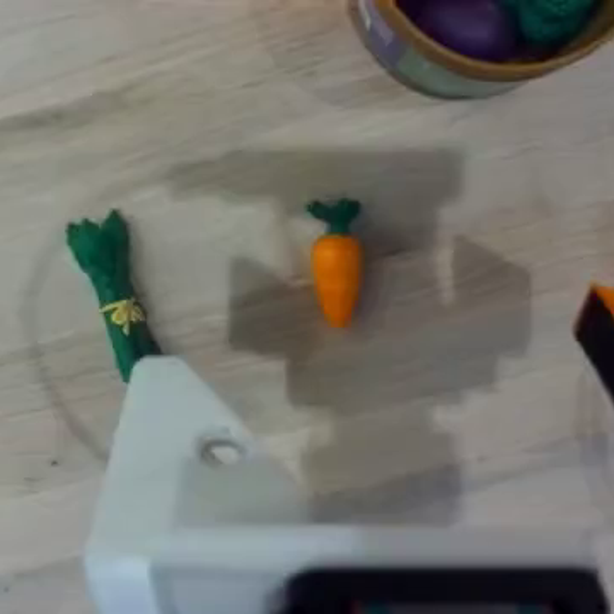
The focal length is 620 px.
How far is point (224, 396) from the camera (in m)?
0.39
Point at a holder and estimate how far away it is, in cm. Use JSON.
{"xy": [413, 65], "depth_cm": 33.7}
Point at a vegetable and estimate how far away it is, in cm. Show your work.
Pixel: (335, 277)
Edge pixels: (333, 200), (338, 326)
Span in pixels = √((338 - 333)² + (326 - 200)²) = 126 px
Real span ≈ 7.6 cm
Distance from the camera = focal length × real span / span in pixels = 620 × 7.6 / 126 = 37.4 cm
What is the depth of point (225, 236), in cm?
38.9
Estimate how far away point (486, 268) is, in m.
0.39
